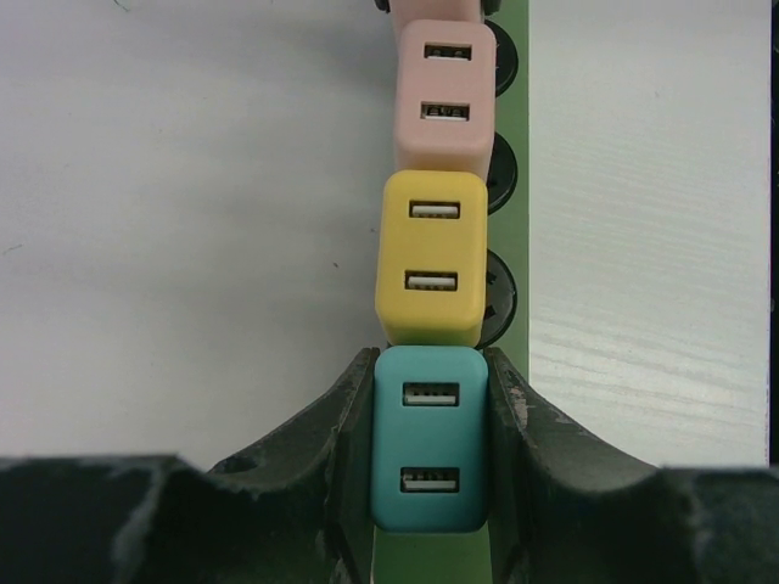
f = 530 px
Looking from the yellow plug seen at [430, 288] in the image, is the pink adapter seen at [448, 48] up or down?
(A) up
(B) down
A
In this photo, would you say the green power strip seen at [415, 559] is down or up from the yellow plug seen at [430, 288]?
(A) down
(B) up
A
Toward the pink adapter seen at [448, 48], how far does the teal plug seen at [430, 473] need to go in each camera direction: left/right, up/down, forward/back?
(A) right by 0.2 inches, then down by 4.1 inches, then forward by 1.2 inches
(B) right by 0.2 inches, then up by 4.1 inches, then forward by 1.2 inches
B
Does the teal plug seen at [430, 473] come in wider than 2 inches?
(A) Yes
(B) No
B
